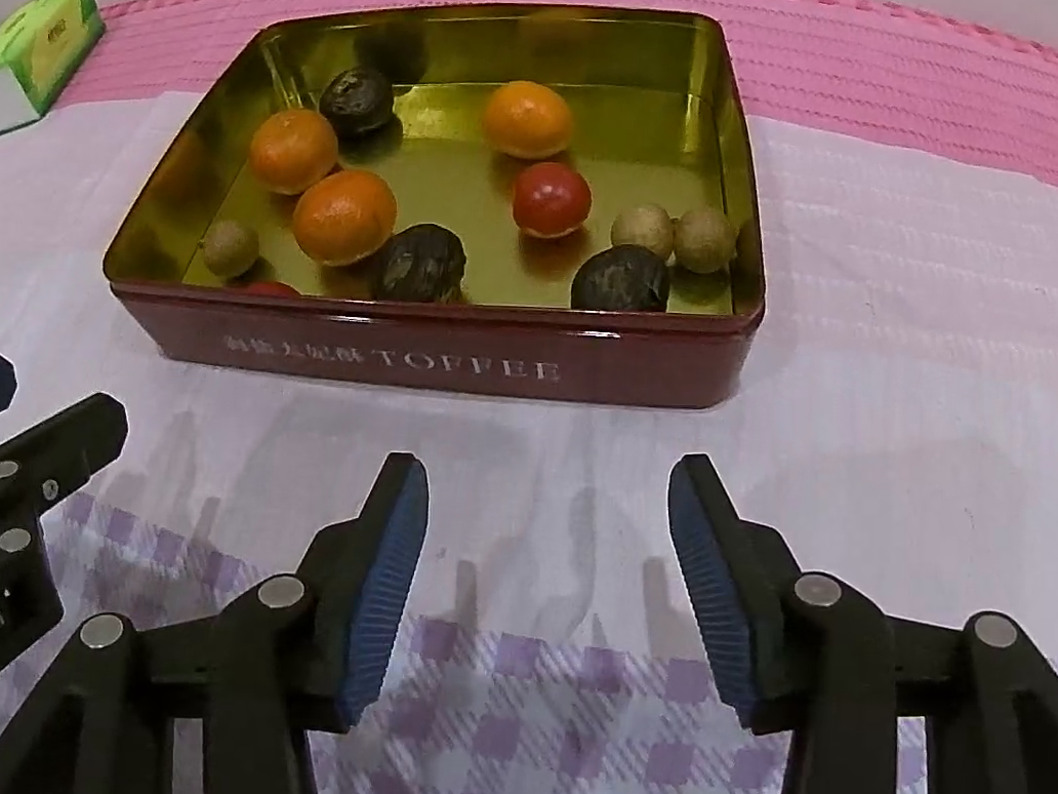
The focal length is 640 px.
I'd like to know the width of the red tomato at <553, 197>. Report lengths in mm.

That'd be about 29 mm.

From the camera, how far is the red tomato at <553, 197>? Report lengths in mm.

I'd say 231 mm.

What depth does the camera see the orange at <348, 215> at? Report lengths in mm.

225 mm, roughly.

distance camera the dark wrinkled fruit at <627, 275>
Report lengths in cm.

Depth: 20.7 cm.

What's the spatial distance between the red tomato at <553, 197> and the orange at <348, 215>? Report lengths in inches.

My estimate is 3.0 in.

